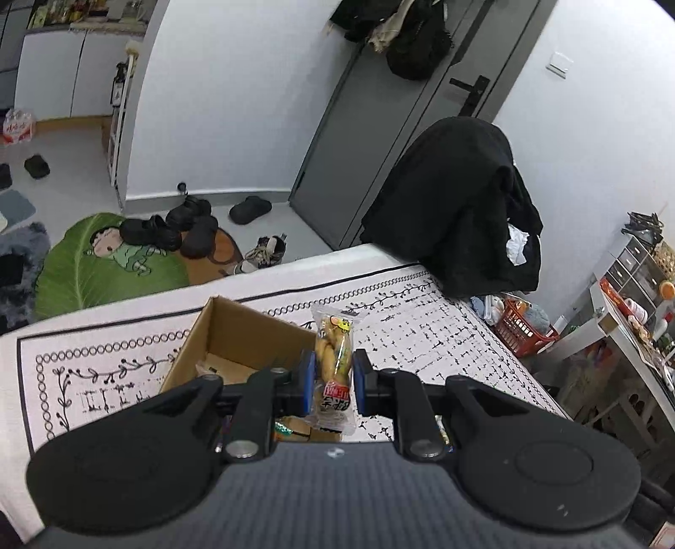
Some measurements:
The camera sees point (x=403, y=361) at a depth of 47.9 cm.
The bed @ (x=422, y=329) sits 55.3 cm from the camera.
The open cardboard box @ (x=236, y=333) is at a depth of 33.7 cm.
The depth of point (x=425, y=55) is 95.9 cm.
